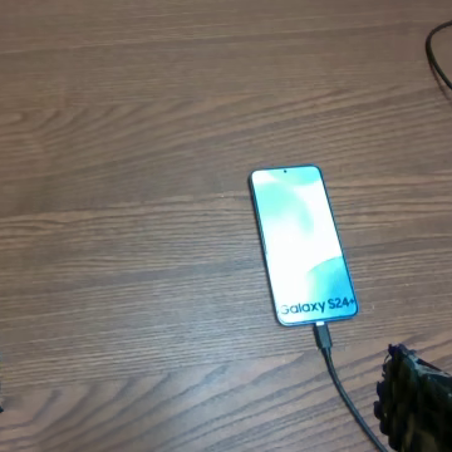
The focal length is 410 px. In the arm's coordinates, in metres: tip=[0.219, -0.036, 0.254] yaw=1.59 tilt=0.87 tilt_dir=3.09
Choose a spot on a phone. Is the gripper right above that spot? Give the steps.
Phone: at (314, 299)
Where the gripper would land: (167, 394)
Offset right in the picture ≈ 0.130 m
Offset up in the picture ≈ 0.081 m
Picture right, in the arm's axes = (cos(yaw), sin(yaw)) = (cos(1.59), sin(1.59)) = (-0.019, 1.000)
Picture up, in the arm's axes = (-sin(yaw), cos(yaw)) = (-1.000, -0.019)
Move = offset right × picture right + offset up × picture up = 0.130 × (-0.019, 1.000) + 0.081 × (-1.000, -0.019) = (-0.083, 0.128) m
Target = tip + move = (0.219, -0.036) + (-0.083, 0.128) = (0.136, 0.092) m
Length of the move = √((-0.083)² + 0.128²) = 0.153 m
Lined up (within 0.02 m)? 0.153 ≥ 0.02, so no
